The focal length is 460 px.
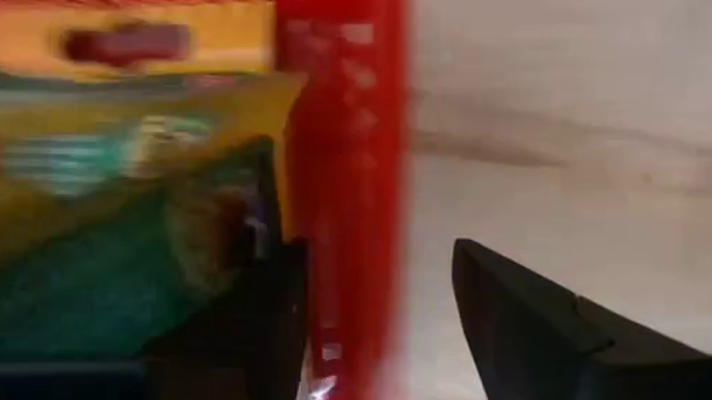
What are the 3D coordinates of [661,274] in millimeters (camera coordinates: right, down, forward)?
(92, 22, 142)

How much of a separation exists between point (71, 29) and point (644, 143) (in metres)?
0.156

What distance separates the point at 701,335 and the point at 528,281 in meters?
0.107

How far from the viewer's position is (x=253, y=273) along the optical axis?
84mm

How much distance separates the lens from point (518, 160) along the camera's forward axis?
0.130m

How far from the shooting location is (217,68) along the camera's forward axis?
115 mm

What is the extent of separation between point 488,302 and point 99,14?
115 mm

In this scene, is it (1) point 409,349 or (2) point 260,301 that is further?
(1) point 409,349

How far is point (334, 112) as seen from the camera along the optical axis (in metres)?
0.123

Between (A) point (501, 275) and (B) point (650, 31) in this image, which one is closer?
(A) point (501, 275)

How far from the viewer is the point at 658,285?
14.4 centimetres

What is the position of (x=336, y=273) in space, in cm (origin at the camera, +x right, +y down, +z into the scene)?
(-0.6, 2.1, 13.4)

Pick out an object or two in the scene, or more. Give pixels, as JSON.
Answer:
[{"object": "yellow-and-green flat pack", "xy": [77, 197]}]

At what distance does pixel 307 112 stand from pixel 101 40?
0.055 m

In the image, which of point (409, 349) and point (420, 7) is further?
point (409, 349)

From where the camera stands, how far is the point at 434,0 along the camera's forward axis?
11.5cm

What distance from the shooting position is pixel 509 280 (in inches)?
3.28

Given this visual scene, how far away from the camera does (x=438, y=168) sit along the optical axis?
0.130 m
